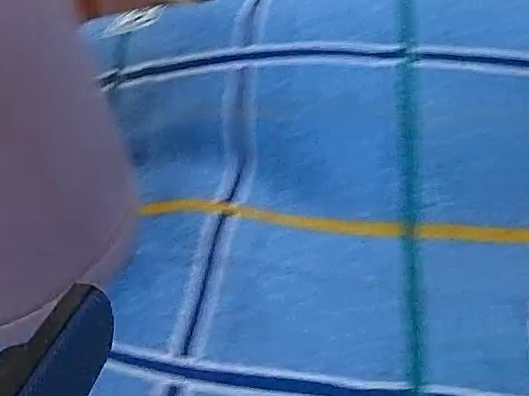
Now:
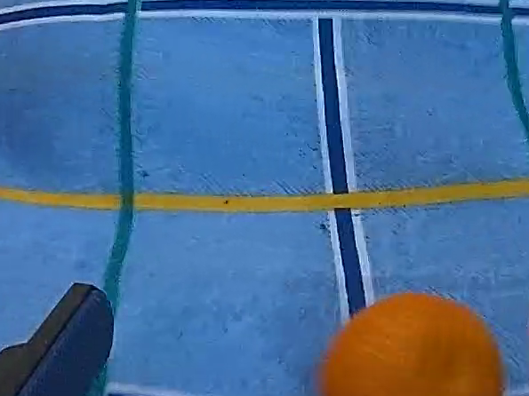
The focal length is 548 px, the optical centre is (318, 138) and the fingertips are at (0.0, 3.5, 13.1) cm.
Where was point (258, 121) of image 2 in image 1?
[520, 163]
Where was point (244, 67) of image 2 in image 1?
[506, 116]
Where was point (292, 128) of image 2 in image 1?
out of view
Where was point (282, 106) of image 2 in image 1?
out of view
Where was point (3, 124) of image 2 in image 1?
[269, 153]
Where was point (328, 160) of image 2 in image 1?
out of view
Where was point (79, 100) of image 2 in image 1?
[356, 136]
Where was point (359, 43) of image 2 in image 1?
out of view
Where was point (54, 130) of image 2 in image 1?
[331, 161]
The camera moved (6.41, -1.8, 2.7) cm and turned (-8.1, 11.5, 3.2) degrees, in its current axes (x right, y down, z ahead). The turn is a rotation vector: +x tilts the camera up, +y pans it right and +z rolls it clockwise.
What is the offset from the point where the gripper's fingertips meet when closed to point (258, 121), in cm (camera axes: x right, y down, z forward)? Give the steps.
Match in image 1: (520, 163)
Lens distortion: too large to triangulate
Depth by eye ≈ 20.2 cm
Right of the camera = (x − centre x) × depth / focal length = (258 − 318) × 20.2 / 548 = -2.2 cm
Down from the camera = (y − centre y) × depth / focal length = (121 − 138) × 20.2 / 548 = -0.6 cm
Offset = (right, down, depth) − fingertips = (-2.2, -0.6, 20.2) − (0.0, 3.5, 13.1) = (-2.2, -4.1, 7.1) cm
Between the fingers? no
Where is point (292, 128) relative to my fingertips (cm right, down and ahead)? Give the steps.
Match in image 1: out of view, so can't triangulate
Depth by eye ≈ 20.2 cm
Right of the camera = (x − centre x) × depth / focal length = (292 − 318) × 20.2 / 548 = -1.0 cm
Down from the camera = (y − centre y) × depth / focal length = (128 − 138) × 20.2 / 548 = -0.4 cm
Offset = (right, down, depth) − fingertips = (-1.0, -0.4, 20.2) − (0.0, 3.5, 13.1) = (-1.0, -3.9, 7.1) cm
Between the fingers? no
